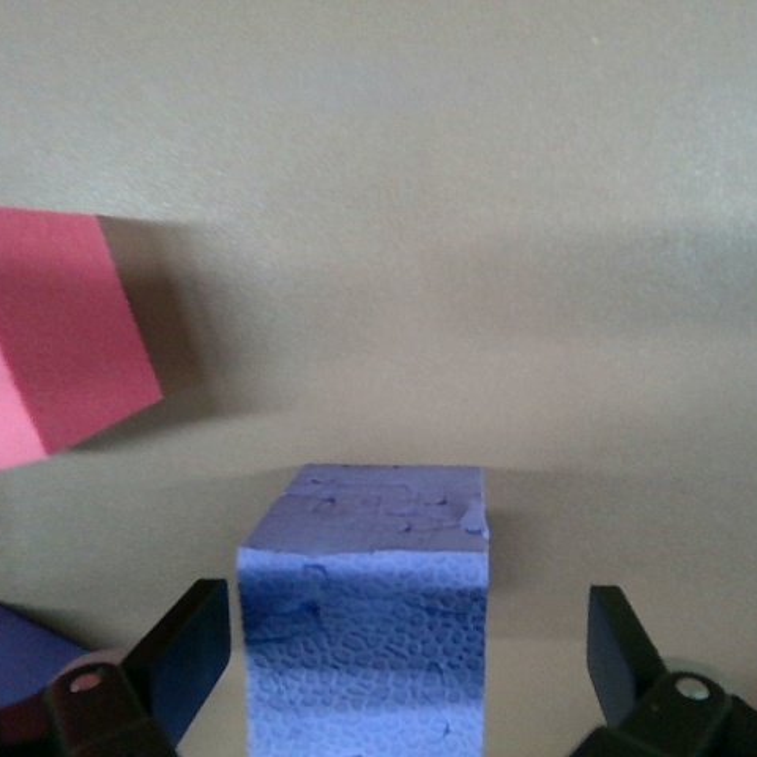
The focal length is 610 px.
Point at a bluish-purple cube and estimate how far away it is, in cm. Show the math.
Pixel: (365, 568)
Opposite edges: (243, 611), (484, 611)
Apparent size = 484 − 243 = 241 px
Real size ≈ 5.7 cm
Depth = focal length × real size ÷ apparent size = 610 × 5.7 ÷ 241 = 14.4 cm
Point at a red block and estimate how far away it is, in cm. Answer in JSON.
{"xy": [44, 363], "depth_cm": 14.7}
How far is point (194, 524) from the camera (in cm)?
20.5
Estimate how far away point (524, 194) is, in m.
0.182
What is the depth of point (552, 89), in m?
0.176
